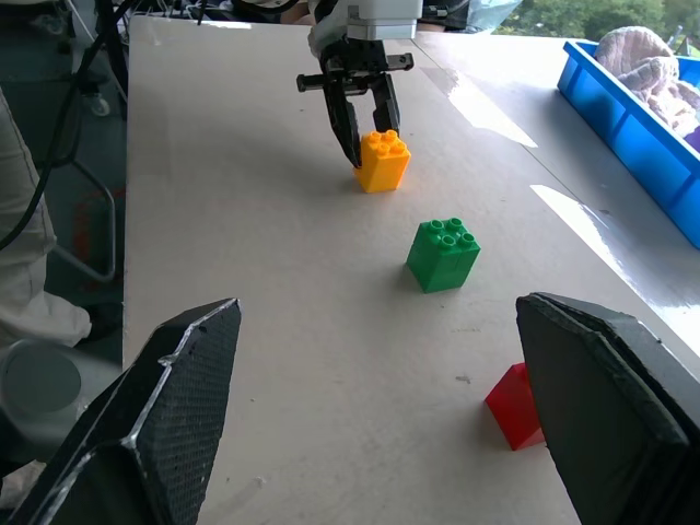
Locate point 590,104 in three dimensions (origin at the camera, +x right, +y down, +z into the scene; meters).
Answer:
(0.297, -0.190, 0.515)

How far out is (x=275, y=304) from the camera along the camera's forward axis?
259 mm

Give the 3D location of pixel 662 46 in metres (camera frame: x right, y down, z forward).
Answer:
(0.379, -0.257, 0.508)

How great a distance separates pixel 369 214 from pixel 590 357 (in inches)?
10.59

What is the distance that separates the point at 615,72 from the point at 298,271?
1.601 feet

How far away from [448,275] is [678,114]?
0.401 metres

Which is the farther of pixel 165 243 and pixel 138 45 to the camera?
pixel 138 45

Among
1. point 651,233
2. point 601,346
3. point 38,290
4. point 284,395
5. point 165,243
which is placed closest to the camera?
point 601,346

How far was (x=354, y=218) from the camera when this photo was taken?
328mm

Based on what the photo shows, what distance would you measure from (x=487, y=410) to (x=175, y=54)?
18.35 inches

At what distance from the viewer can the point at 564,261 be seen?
331mm

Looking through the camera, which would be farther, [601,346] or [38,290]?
[38,290]

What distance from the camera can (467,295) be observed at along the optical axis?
0.290 m

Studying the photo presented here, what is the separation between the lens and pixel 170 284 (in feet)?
0.844

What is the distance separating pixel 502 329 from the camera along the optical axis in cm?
27.3

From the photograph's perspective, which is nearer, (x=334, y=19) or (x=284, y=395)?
(x=284, y=395)

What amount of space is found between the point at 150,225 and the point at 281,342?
12.8 cm

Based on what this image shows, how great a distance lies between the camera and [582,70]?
52.4 cm

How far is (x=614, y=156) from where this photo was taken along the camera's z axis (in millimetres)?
472

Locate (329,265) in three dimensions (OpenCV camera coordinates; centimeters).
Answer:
(-0.9, 0.2, 29.1)

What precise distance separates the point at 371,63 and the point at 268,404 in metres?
0.261

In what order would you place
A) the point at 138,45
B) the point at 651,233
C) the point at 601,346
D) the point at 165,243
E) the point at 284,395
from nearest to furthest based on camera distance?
the point at 601,346
the point at 284,395
the point at 165,243
the point at 651,233
the point at 138,45

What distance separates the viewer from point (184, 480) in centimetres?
6.8
